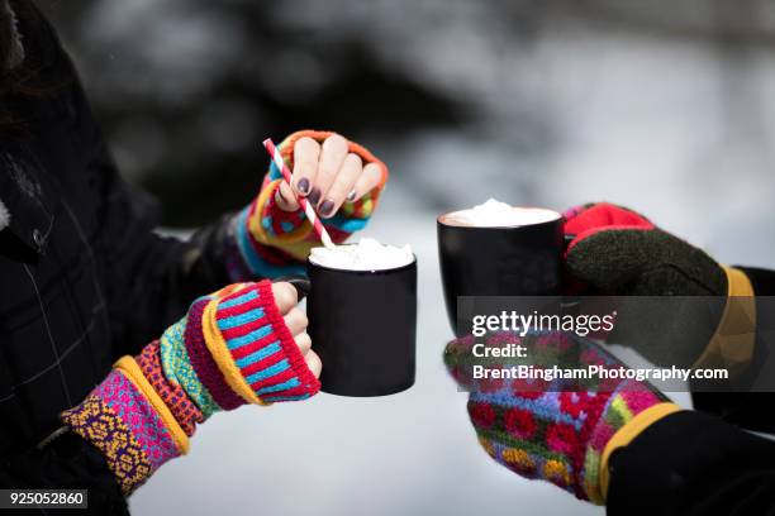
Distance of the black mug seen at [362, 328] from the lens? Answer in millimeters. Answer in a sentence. The black mug seen at [362, 328] lies at roughly 874 mm from the camera.
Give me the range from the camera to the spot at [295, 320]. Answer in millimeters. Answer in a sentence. The spot at [295, 320] sits 863 mm from the camera.
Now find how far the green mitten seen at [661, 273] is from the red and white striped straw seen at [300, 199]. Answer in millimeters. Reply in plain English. Straight-line distance, the red and white striped straw seen at [300, 199] to the green mitten seen at [661, 273]: 299 mm.
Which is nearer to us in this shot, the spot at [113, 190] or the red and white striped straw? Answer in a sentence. Comparing how far the spot at [113, 190] and the red and white striped straw are from the camera, the nearer is the red and white striped straw.
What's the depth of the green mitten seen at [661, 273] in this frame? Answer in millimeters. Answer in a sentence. The camera sees the green mitten seen at [661, 273] at a depth of 952 mm.
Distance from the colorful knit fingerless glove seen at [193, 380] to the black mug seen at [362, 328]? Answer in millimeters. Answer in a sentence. A string stretched from the black mug seen at [362, 328] to the colorful knit fingerless glove seen at [193, 380] would measure 132 mm.
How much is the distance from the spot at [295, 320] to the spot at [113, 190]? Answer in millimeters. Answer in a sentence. Measured in 3D, the distance from the spot at [295, 320] to the spot at [113, 190] is 362 mm.
